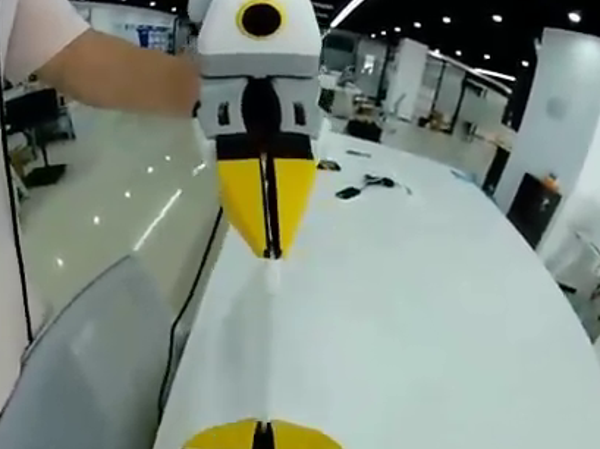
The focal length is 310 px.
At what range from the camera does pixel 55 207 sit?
2.207 m

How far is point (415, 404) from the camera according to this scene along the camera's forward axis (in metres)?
0.416

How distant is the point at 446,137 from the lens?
6.013 m

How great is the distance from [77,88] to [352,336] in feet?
1.843

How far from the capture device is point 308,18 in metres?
0.162

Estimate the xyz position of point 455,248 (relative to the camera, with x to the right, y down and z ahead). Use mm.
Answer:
(484, 59, 876)

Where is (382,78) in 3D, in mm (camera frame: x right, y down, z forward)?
(1795, -3135, 5939)

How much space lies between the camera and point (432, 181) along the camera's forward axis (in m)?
1.377

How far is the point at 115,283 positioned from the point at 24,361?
0.163 metres

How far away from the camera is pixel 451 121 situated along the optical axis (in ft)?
19.179

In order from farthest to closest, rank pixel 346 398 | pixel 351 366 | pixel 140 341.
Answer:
pixel 351 366 → pixel 346 398 → pixel 140 341

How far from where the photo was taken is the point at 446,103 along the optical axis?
5.718 meters

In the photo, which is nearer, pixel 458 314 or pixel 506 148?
pixel 458 314

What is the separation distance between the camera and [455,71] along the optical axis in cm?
534.1

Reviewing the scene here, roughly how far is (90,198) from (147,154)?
1.158m

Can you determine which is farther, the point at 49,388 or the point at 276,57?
the point at 49,388

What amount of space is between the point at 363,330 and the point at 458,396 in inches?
8.77

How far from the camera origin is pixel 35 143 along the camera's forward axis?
2.645 m

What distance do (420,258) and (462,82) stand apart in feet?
21.026

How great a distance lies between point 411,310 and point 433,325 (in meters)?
0.058

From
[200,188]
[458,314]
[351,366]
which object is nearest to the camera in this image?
[351,366]

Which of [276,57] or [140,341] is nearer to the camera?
[276,57]

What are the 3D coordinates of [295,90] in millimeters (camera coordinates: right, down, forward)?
(-1, -89, 192)
